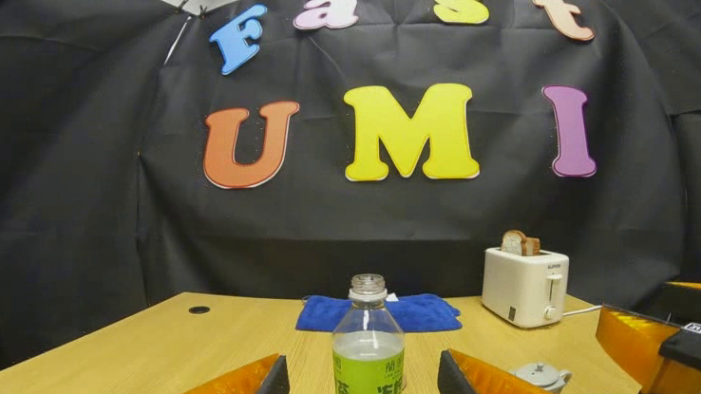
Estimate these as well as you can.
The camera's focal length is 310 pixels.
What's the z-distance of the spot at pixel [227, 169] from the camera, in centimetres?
Depth: 77.2 centimetres.
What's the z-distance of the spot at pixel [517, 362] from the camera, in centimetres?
Depth: 33.7 centimetres.
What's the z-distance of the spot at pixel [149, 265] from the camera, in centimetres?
Depth: 73.2 centimetres.
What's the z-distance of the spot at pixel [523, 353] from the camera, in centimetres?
Depth: 35.9 centimetres.
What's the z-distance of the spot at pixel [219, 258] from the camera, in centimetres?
Depth: 74.2 centimetres.
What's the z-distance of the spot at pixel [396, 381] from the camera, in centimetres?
Depth: 18.7 centimetres.
